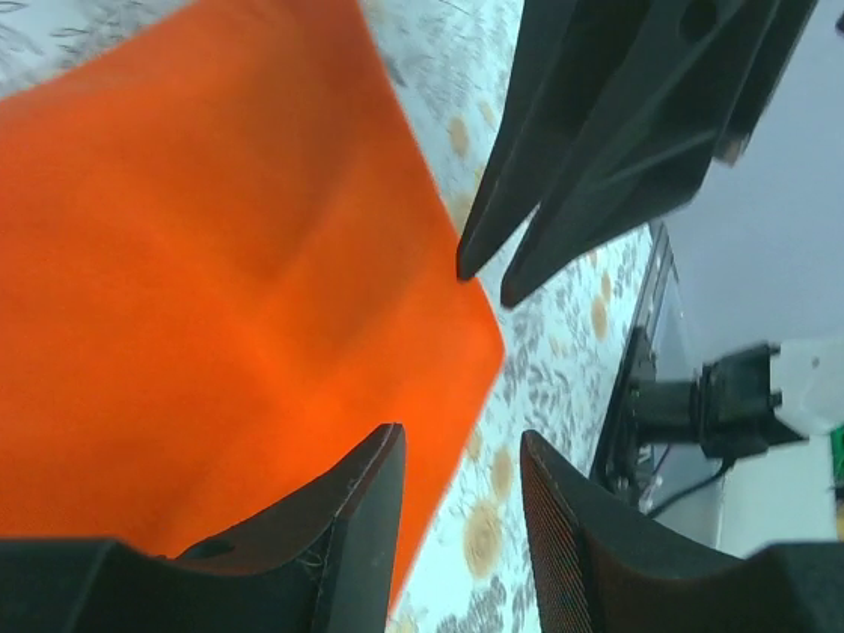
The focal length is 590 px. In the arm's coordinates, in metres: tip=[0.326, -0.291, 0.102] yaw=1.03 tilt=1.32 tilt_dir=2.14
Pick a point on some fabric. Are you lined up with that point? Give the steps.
Fabric: at (228, 294)
Where the gripper would land if it went straight down: (277, 442)
Error right in the image: about -0.020 m
Error up in the image: about 0.041 m
Image right, in the arm's axes = (cos(yaw), sin(yaw)) = (cos(1.03), sin(1.03)) = (0.515, 0.857)
Image up, in the arm's axes = (-sin(yaw), cos(yaw)) = (-0.857, 0.515)
Move = error right * image right + error up * image up = -0.020 * (0.515, 0.857) + 0.041 * (-0.857, 0.515) = (-0.045, 0.004) m
New position = tip + move = (0.326, -0.291) + (-0.045, 0.004) = (0.281, -0.287) m
Distance to move = sqrt((-0.045)^2 + 0.004^2) = 0.045 m
Lined up (within 0.02 m)? 0.045 >= 0.02, so no
